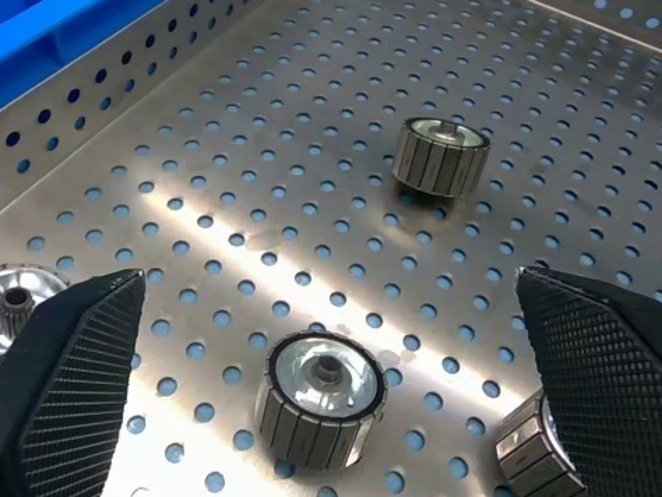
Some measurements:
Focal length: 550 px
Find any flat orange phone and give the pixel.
I can't see the flat orange phone here.
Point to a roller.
x=443, y=158
